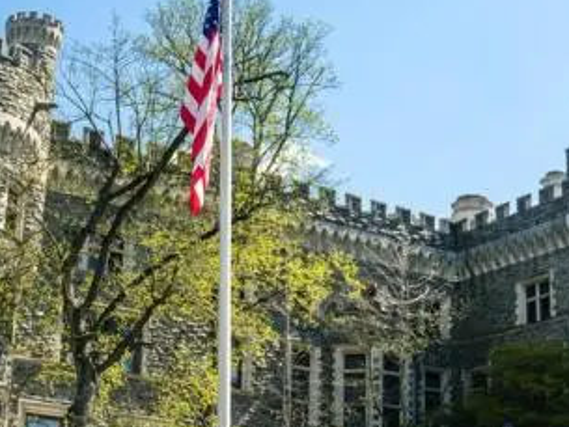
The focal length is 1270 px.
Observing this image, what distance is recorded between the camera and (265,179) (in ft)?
97.9

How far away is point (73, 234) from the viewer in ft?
94.3

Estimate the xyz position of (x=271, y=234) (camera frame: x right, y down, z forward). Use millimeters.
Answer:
(-300, 472, 28985)

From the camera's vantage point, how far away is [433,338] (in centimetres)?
4091

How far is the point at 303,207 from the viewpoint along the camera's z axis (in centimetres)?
3369

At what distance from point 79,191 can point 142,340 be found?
453 cm

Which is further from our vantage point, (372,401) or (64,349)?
(372,401)

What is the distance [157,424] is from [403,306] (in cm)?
925

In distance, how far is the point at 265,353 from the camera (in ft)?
119

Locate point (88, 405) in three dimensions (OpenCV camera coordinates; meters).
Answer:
(-4.05, 3.97, 26.10)

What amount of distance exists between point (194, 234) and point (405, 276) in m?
13.1

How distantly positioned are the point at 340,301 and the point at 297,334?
1.78 m

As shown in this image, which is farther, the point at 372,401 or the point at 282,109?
the point at 372,401

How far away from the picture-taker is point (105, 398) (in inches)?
1180

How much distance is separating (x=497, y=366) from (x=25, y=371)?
12732mm

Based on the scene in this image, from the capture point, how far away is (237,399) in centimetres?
3597

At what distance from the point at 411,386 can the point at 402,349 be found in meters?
2.65

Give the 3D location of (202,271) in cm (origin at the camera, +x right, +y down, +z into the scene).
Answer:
(-176, 124, 2725)

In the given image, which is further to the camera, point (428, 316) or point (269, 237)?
point (428, 316)

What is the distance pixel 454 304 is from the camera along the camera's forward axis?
4167cm

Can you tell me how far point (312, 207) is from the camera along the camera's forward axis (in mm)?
38205
